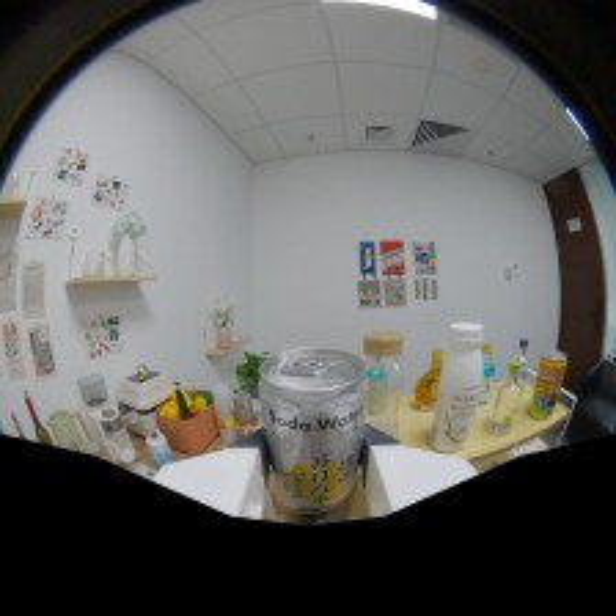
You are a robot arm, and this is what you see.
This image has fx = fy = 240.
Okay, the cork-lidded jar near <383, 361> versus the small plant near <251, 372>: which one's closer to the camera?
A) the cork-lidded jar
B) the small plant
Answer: A
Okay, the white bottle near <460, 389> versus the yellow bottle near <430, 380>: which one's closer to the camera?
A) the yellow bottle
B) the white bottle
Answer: B
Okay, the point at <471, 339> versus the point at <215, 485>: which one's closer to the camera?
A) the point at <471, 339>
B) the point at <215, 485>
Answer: B
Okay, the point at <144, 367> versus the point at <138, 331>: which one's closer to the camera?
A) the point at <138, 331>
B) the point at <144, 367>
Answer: B
